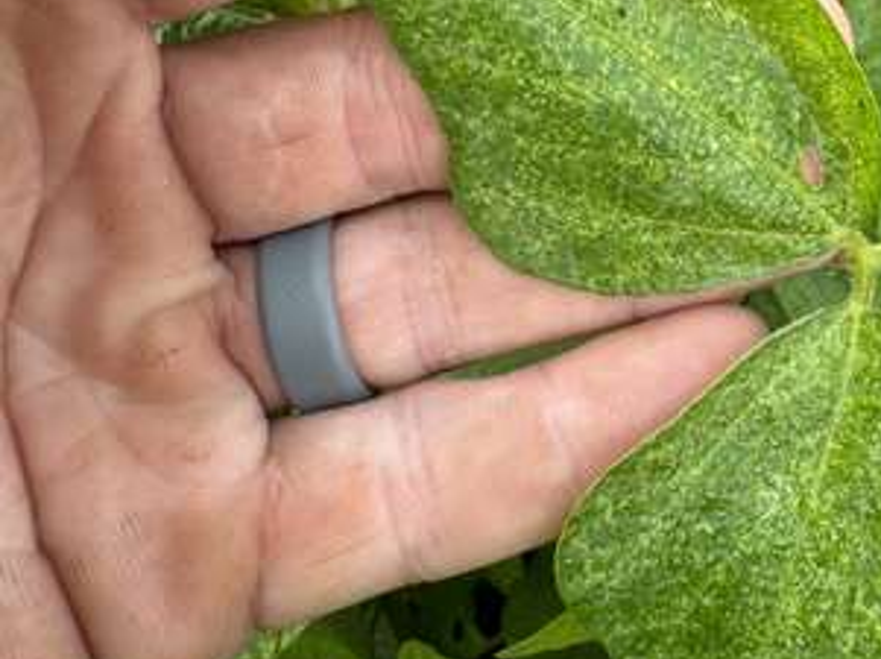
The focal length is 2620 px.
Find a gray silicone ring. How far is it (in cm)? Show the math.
Pixel: (305, 320)
Opposite edges: (288, 232), (326, 408)
Apparent span = √((326 - 288)² + (408 - 232)²) = 180 px
Actual span ≈ 2.4 cm
Distance = focal length · actual span / apparent span = 2620 · 2.4 / 180 = 34.9 cm
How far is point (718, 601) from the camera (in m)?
0.287
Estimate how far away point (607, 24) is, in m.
0.287
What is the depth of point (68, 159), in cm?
33.1
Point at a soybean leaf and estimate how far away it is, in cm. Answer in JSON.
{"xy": [589, 48], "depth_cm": 28.7}
